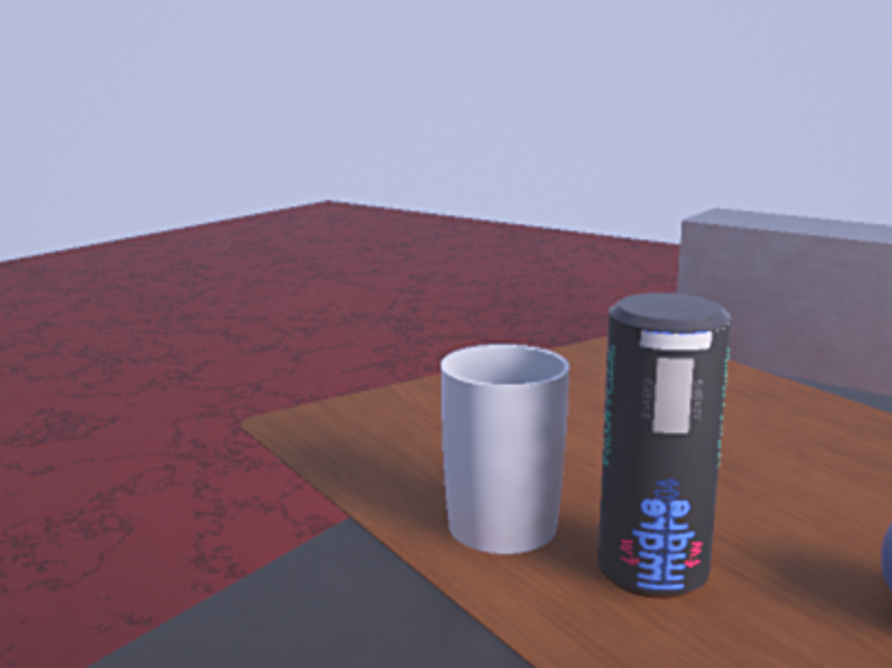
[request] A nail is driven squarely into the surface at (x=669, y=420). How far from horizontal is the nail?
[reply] 0 deg.
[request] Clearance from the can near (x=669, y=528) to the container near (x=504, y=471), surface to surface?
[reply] 2.6 centimeters.
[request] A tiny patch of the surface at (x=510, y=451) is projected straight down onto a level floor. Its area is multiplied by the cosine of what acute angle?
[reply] 89 deg.
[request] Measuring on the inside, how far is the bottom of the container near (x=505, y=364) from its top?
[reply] 8.6 centimeters.
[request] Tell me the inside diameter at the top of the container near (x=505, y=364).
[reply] 6.0 centimeters.
